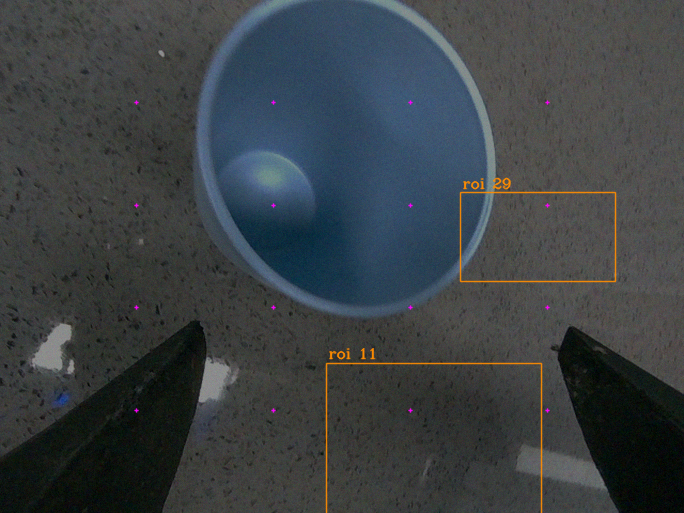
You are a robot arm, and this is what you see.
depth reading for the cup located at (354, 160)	166 millimetres
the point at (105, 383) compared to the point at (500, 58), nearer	The point at (105, 383)
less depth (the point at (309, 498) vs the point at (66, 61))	The point at (66, 61)
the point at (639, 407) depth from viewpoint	78 millimetres
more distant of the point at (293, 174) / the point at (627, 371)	The point at (293, 174)
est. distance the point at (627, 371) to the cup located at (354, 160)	115 millimetres
